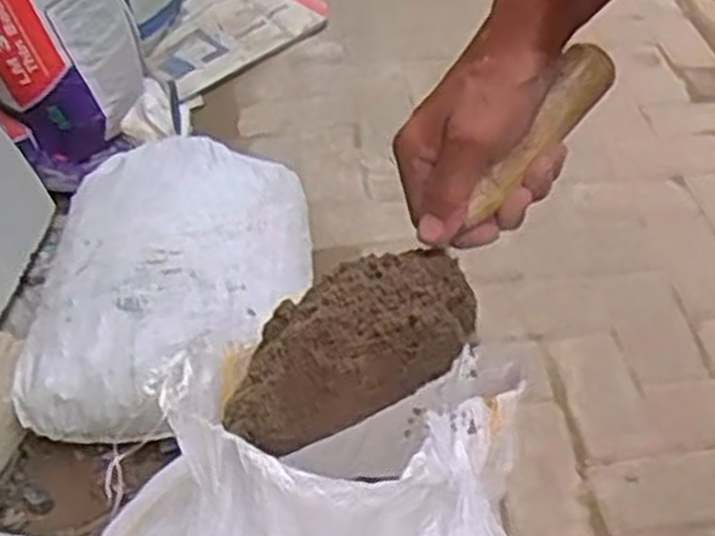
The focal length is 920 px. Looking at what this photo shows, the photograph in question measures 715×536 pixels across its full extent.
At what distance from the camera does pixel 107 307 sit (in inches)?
42.63

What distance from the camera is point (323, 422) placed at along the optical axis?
18.56 inches

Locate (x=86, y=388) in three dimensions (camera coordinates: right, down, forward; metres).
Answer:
(-0.308, 0.138, 1.050)

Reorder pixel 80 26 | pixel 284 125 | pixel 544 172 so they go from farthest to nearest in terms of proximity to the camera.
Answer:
pixel 284 125 → pixel 80 26 → pixel 544 172

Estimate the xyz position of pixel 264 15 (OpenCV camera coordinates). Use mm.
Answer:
(-183, -495, 1803)

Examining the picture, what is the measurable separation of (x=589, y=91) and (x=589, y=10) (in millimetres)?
47

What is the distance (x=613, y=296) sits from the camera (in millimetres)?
1300

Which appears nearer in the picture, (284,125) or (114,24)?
(114,24)

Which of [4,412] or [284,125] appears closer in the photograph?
[4,412]

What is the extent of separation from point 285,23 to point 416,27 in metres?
0.258

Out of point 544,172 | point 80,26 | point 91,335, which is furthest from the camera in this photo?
point 80,26

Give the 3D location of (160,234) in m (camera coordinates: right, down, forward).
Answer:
(-0.249, -0.042, 1.167)

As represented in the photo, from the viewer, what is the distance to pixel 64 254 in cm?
115.0

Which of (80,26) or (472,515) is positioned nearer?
(472,515)

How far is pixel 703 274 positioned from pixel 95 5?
0.993 meters

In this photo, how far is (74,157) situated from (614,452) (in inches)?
38.06

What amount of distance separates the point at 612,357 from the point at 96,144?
0.884 metres

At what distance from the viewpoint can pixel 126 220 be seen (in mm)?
1179

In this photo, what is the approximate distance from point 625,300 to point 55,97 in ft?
2.968

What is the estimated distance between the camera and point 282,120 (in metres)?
1.610

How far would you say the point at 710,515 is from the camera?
3.457 feet

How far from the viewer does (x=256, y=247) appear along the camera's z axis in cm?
118.5

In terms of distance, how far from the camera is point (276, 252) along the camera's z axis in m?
1.197
